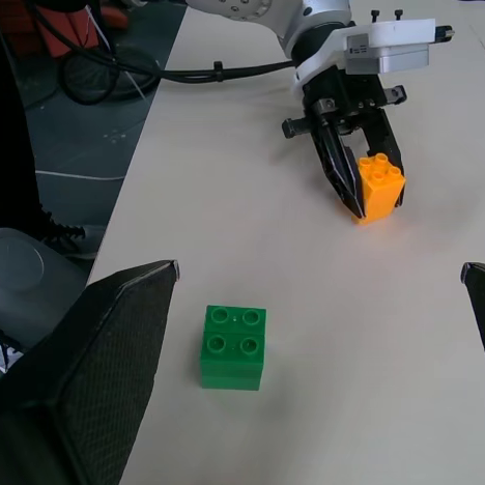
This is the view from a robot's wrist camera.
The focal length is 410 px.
Q1. How far does the small orange-yellow studded plastic brick lie from the point of view of this shot?
[a] 19.1 cm
[b] 13.0 cm
[c] 28.2 cm
[d] 41.6 cm
A1. c

Q2. What's the 3D distance the green cube at (233, 336) to the small orange-yellow studded plastic brick at (382, 180)?
[a] 153.0 cm
[b] 70.7 cm
[c] 15.1 cm
[d] 32.7 cm
A2. c

Q3. Set the gripper width for the green cube: how wide is it?
[a] 2.9 cm
[b] 8.6 cm
[c] 14.9 cm
[d] 5.0 cm
A3. a

Q4. What is the longest dimension of the green cube?
[a] 4.4 cm
[b] 2.4 cm
A4. a

Q5. please estimate depth for the green cube
[a] 20.0 cm
[b] 10.0 cm
[c] 40.0 cm
A5. a

